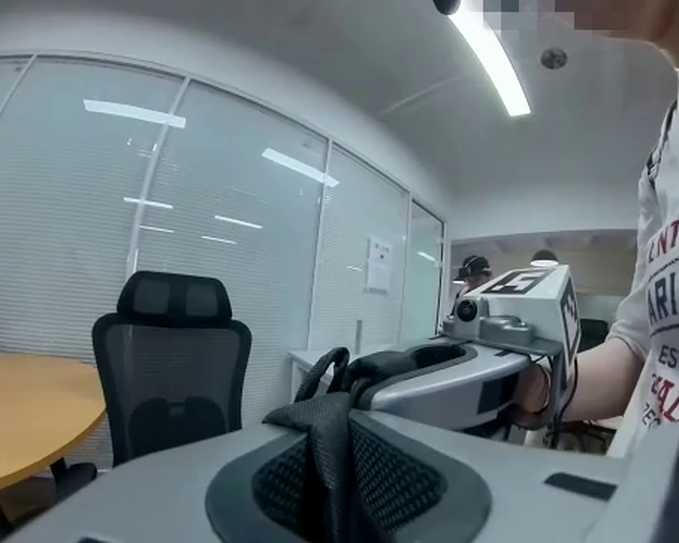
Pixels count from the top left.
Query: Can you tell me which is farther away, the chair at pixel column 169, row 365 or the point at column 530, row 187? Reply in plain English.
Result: Checking the chair at pixel column 169, row 365 against the point at column 530, row 187, the farther from the camera turns out to be the point at column 530, row 187.
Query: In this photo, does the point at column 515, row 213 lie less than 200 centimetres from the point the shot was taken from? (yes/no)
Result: no
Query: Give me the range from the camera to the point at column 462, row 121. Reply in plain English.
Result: The point at column 462, row 121 appears at a camera distance of 236 centimetres.
